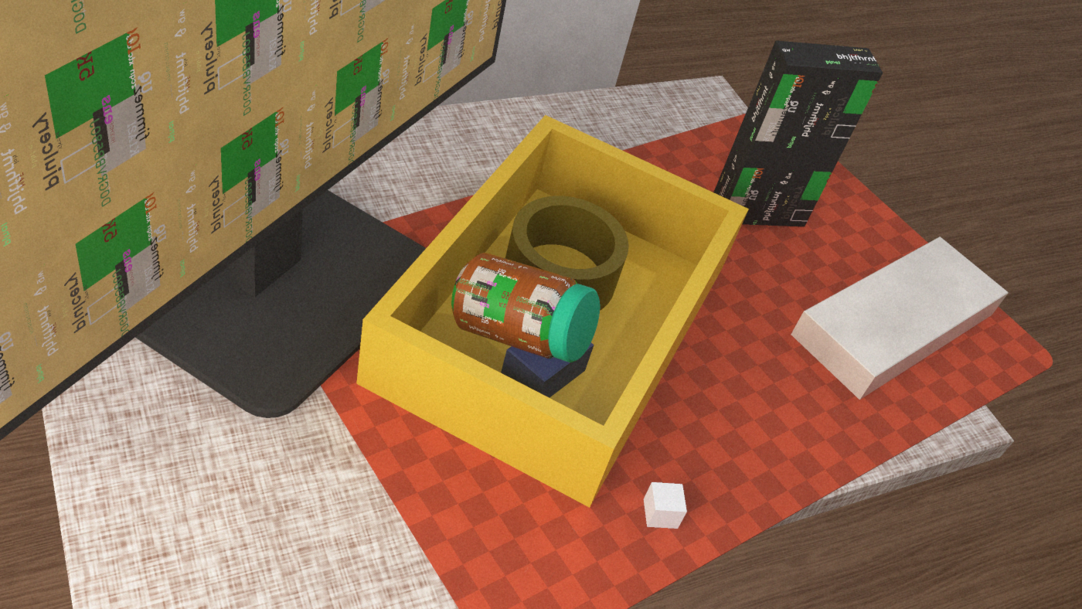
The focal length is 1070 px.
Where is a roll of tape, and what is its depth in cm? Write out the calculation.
Position in the image: (575, 233)
Edges: (517, 213), (621, 270)
Size in the image = √((621 - 517)² + (270 - 213)²) = 119 px
Actual size ≈ 10.1 cm
Distance from the camera = focal length × actual size / size in the image = 1070 × 10.1 / 119 = 90.8 cm
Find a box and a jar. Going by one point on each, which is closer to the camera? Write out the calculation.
Box: at (897, 316), depth ≈ 93.3 cm
Jar: at (525, 307), depth ≈ 78.4 cm
Comparison: 78.4 < 93.3
Answer: jar
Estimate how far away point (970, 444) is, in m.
0.895
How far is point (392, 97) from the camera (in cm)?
84.9
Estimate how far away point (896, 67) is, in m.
2.533
